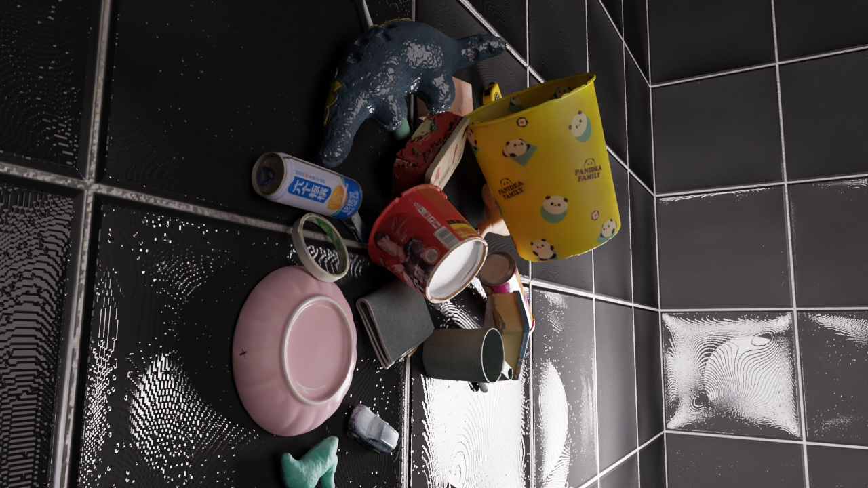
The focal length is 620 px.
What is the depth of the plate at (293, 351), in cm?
70.5
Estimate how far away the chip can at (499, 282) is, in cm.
111.3
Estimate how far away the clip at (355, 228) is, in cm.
81.5
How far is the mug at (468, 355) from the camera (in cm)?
97.7
